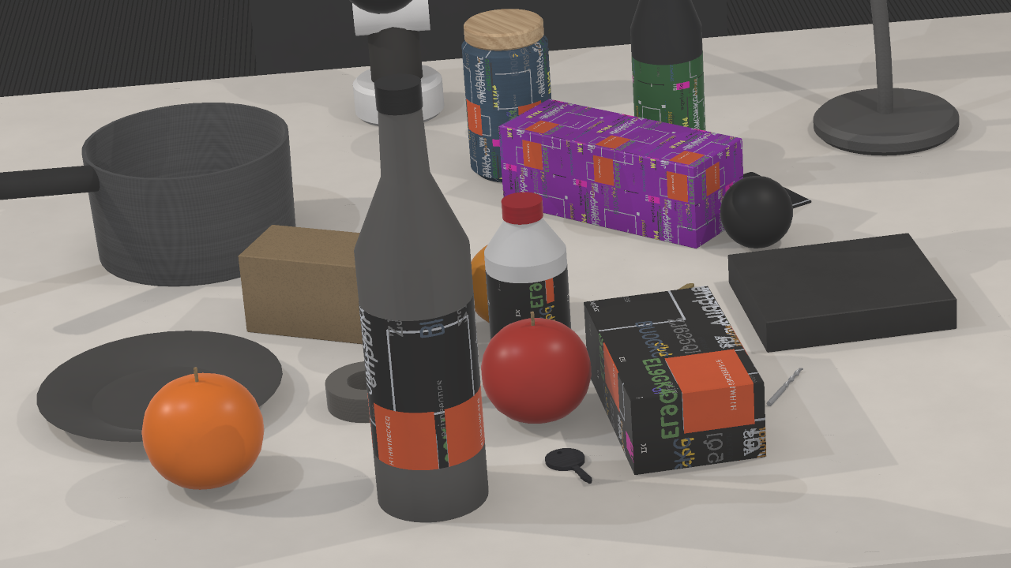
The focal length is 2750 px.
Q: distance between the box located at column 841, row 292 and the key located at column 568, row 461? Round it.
About 0.3 metres, straight-line.
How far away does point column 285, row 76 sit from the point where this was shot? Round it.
Looks like 2.7 metres.
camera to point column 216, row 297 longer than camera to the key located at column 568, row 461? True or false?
true
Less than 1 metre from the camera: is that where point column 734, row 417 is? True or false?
false
